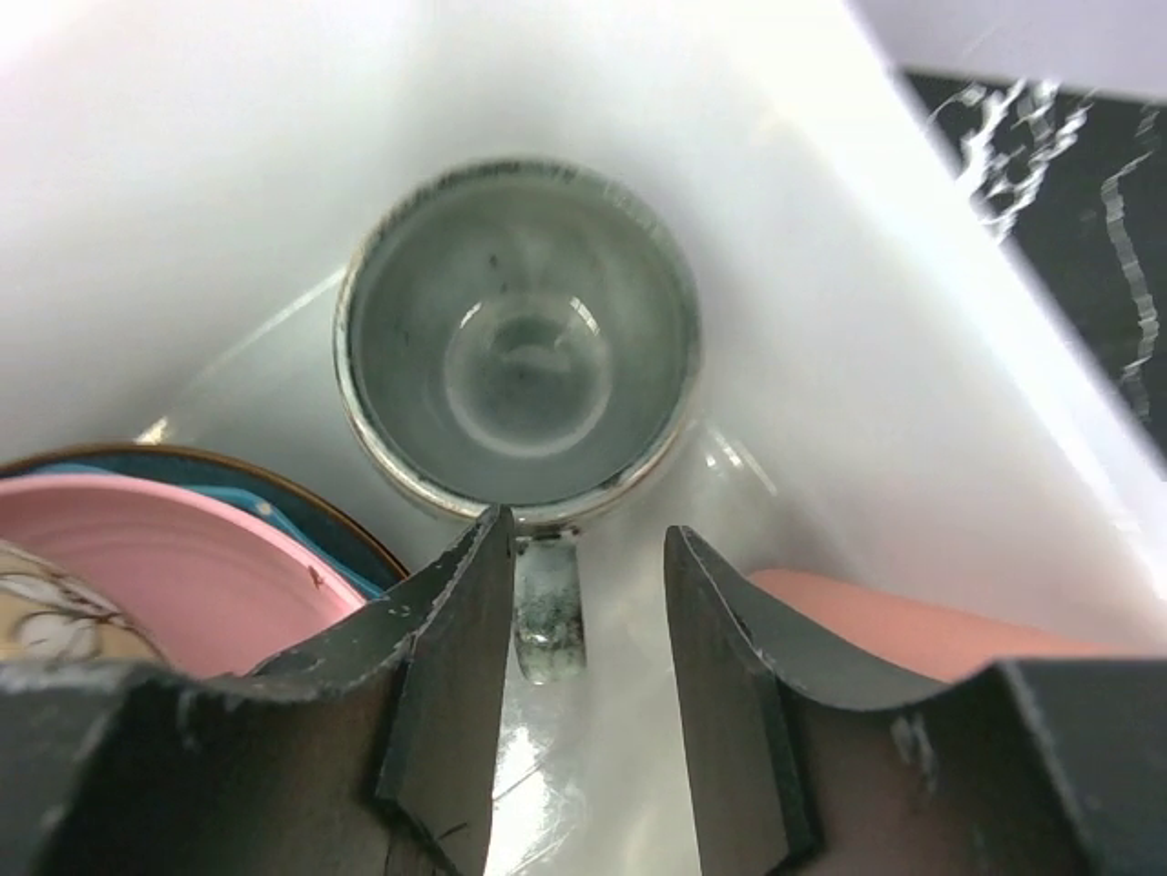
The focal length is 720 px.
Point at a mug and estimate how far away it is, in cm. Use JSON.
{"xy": [577, 375], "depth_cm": 21.1}
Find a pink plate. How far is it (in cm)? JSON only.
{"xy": [216, 584], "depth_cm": 19.9}
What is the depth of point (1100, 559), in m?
0.127
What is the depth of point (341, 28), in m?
0.160
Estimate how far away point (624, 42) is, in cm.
16.1
